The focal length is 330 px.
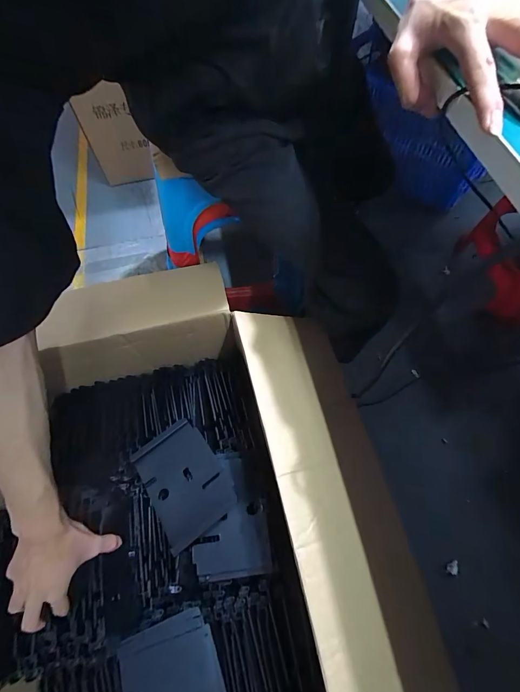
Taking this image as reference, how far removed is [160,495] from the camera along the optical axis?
541 millimetres

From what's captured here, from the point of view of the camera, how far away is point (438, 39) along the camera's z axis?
0.235m

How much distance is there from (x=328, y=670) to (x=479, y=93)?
0.533 meters

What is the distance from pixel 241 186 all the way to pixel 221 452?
43.7cm

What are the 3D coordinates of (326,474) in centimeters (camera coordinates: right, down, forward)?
(9.2, 17.9, 45.4)

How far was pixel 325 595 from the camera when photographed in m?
0.376

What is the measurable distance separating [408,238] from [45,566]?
4.151 feet

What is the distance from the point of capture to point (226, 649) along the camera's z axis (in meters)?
0.478

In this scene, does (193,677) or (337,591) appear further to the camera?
(193,677)

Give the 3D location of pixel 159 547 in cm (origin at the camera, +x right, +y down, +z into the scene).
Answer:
(-16.5, 33.1, 53.4)

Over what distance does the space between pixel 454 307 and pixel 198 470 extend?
3.205 ft

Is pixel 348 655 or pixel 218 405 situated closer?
pixel 348 655

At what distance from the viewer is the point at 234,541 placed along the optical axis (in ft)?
1.718

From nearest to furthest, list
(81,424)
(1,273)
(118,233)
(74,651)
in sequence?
(1,273) → (74,651) → (81,424) → (118,233)

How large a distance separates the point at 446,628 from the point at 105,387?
91.6 cm

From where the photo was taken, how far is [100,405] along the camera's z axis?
0.639m

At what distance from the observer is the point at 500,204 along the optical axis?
3.150 ft

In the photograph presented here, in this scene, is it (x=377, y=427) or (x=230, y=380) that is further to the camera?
(x=377, y=427)

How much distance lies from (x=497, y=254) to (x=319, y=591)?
1.037 m

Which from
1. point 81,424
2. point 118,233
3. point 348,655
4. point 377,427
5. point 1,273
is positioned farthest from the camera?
point 118,233

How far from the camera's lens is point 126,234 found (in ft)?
3.701

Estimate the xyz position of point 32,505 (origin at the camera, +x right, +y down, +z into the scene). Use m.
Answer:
(-0.229, 0.161, 0.328)

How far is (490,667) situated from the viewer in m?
0.658
